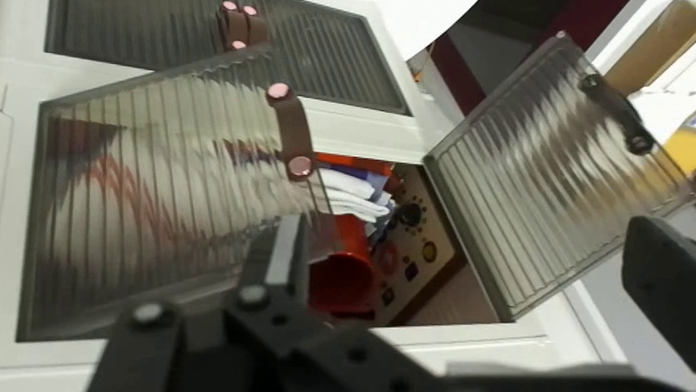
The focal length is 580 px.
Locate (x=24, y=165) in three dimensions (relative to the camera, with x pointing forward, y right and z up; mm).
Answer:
(410, -228, 22)

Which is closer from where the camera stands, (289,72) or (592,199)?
(592,199)

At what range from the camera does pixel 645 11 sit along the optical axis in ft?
3.232

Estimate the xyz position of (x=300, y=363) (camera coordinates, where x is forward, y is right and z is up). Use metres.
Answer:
(0.095, -0.008, -0.027)

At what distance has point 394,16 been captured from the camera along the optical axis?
846 mm

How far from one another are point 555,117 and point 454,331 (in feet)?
0.719

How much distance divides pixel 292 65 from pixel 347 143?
121mm

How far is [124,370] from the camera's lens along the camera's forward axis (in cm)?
9.6

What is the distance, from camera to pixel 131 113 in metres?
0.470

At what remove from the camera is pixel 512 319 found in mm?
524

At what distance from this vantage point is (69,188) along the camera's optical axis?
1.351ft

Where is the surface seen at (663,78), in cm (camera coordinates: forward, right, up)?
(101.3, 56.0, 20.9)

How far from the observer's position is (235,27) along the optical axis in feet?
2.072

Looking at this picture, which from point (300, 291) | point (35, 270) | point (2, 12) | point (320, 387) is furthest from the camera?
point (2, 12)

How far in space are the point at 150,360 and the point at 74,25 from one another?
0.527m

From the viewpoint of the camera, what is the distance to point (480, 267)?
1.831 ft

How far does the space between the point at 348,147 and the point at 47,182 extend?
0.921 ft

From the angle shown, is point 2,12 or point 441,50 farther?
point 441,50

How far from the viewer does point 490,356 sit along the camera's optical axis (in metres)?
0.528

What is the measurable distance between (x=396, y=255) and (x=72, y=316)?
378mm

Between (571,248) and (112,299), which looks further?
(571,248)

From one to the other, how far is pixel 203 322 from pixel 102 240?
1.010 feet

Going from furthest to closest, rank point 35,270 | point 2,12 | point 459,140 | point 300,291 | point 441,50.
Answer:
point 441,50 > point 459,140 > point 2,12 > point 35,270 > point 300,291
